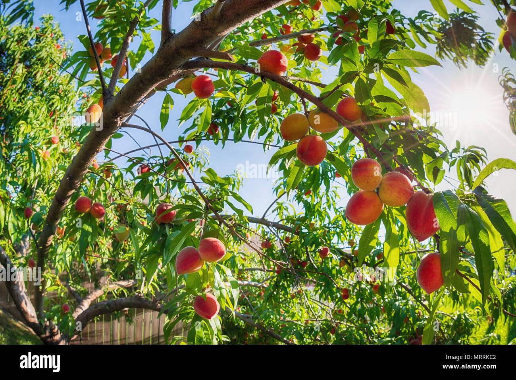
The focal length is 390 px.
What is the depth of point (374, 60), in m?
0.659
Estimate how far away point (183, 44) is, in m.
0.811
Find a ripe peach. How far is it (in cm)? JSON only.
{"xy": [421, 216], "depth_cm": 61.6}
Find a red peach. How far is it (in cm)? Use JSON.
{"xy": [311, 149], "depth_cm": 77.9}
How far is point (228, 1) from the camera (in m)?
0.718
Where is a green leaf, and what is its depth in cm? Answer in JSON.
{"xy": [480, 251], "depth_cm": 51.2}
